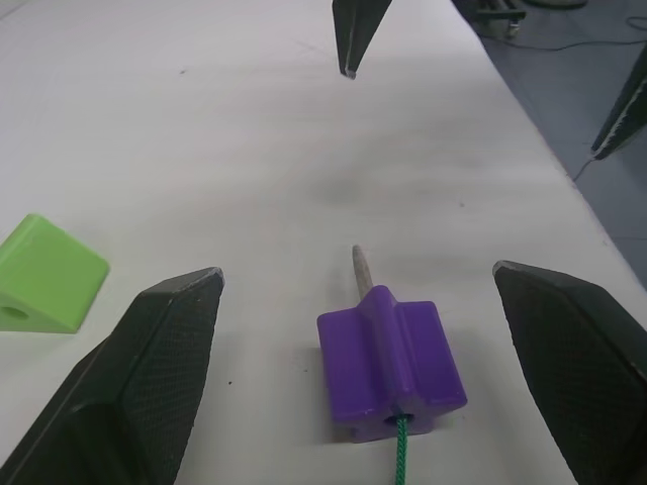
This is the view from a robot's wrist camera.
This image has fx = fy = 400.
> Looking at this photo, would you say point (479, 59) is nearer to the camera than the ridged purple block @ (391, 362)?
Nope
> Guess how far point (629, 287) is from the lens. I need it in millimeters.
135
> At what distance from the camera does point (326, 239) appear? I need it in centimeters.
15.5
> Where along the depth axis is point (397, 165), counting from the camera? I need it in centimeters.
18.6
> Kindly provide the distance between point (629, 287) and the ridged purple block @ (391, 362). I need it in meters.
0.100
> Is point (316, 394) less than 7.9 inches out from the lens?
Yep
